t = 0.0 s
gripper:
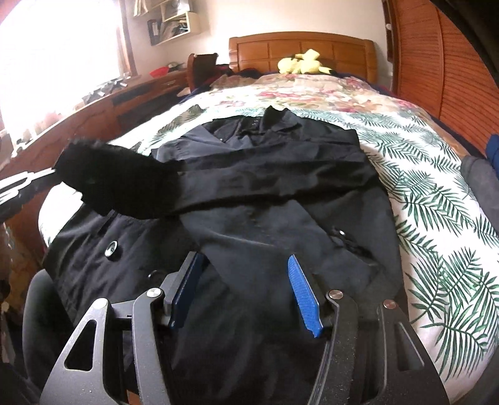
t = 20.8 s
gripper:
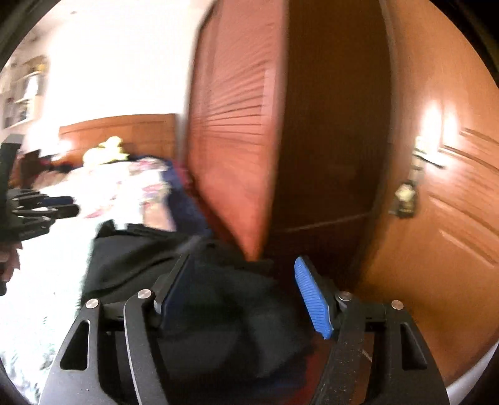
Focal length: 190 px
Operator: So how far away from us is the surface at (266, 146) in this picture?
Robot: 41.7 cm
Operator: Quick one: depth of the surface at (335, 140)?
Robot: 43.8 cm
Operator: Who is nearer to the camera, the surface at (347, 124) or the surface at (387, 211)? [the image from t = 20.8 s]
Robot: The surface at (347, 124)
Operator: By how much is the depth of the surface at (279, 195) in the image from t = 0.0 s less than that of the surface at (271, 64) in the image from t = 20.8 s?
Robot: 14.1 cm
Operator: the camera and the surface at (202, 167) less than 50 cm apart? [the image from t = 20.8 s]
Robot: No
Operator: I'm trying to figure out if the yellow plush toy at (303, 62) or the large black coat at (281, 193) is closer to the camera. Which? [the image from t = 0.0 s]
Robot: The large black coat
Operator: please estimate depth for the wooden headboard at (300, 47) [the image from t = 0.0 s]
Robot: 125.9 cm
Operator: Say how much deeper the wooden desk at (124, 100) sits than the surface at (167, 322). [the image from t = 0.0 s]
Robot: 102.5 cm
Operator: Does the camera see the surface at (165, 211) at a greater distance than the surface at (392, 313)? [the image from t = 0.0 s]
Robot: Yes
